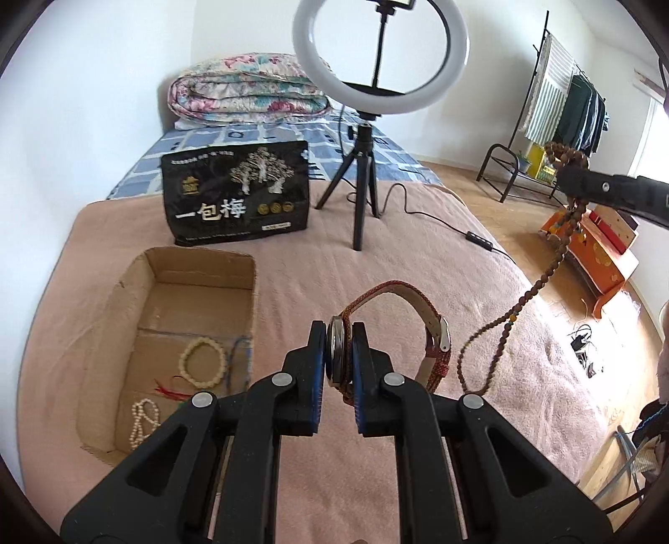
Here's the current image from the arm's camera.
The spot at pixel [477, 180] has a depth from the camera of 179 centimeters.
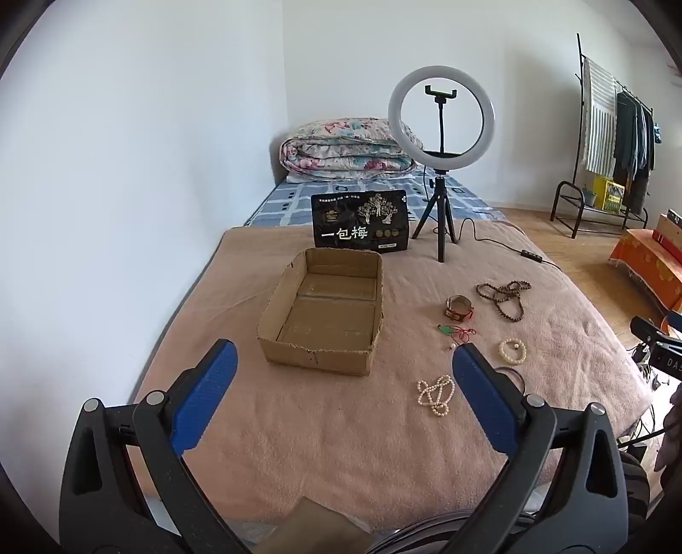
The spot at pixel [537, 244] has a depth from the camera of 134 centimeters.
